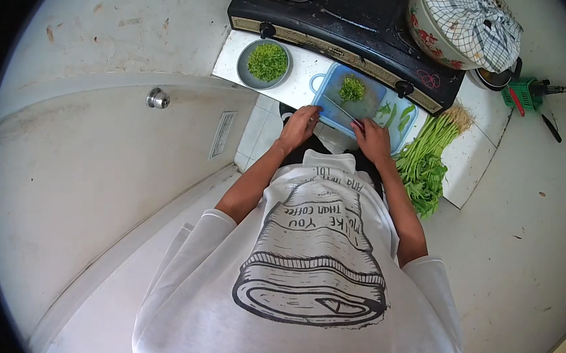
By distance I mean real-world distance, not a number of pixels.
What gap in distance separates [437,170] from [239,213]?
600 mm

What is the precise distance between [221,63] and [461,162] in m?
0.931

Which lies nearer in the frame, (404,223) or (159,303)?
(159,303)

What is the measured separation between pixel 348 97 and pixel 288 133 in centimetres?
20.7

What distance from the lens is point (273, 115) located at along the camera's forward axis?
145.4 centimetres

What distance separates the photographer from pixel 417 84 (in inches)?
16.60

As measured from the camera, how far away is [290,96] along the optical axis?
623 millimetres

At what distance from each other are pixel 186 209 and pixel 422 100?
3.836ft

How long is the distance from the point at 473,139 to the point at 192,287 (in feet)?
2.914

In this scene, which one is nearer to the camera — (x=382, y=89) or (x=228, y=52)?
(x=382, y=89)

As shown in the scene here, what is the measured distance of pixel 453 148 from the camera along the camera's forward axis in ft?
1.755

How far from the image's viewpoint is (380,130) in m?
0.499

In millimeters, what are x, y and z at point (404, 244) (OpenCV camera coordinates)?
(255, 143, 367)

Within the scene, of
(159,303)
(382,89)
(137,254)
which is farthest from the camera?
(137,254)

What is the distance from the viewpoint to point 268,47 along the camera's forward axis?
0.538 meters

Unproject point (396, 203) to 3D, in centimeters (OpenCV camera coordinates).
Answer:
(25.8, 6.1, 41.6)

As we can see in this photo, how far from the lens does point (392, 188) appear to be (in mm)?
441

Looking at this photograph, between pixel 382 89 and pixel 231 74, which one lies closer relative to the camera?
pixel 382 89

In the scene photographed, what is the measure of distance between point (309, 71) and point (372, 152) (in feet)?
1.043

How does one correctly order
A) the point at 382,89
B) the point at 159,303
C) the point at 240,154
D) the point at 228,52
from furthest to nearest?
the point at 240,154 → the point at 228,52 → the point at 382,89 → the point at 159,303

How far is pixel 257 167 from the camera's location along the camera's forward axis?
473 mm

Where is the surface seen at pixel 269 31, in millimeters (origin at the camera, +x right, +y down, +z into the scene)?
(-51, -433, 507)

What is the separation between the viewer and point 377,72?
0.472 m
